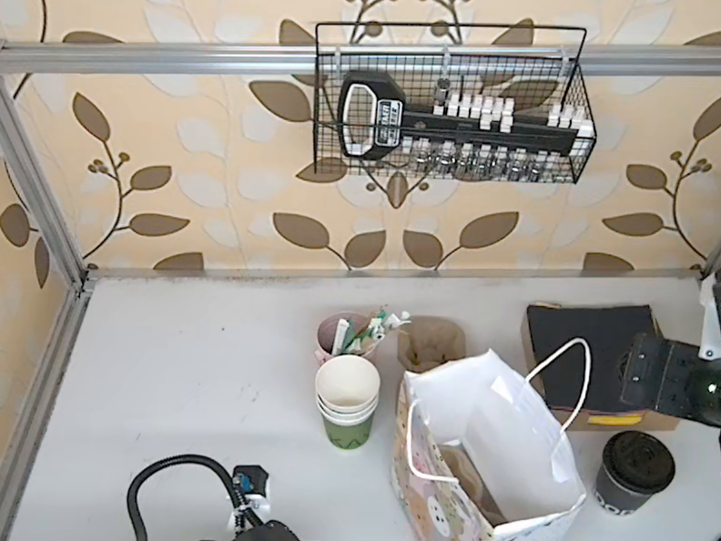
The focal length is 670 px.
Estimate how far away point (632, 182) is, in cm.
111.0
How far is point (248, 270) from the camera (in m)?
1.262
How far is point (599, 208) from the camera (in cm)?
114.3
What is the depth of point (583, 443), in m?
0.993
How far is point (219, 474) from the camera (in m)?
0.684
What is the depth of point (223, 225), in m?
1.177
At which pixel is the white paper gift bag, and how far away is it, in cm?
(488, 490), 90.0 cm
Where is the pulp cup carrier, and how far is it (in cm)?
(463, 470), 91.8 cm
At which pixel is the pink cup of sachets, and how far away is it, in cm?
(338, 332), 90.0 cm
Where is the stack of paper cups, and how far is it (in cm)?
(346, 391), 96.7 cm
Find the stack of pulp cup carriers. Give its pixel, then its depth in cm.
(426, 341), 110.3 cm
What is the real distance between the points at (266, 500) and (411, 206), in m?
0.640
